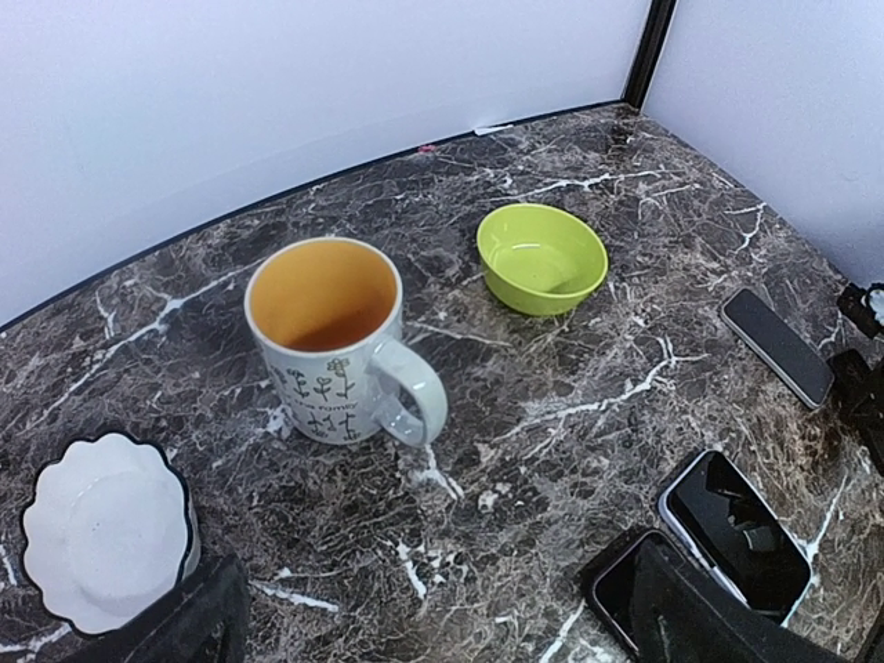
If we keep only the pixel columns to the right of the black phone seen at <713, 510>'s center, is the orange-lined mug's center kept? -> No.
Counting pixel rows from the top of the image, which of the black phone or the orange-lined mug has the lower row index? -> The orange-lined mug.
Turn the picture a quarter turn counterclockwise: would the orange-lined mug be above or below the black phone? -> Below.
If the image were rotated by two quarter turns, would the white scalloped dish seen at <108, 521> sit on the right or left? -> Right.
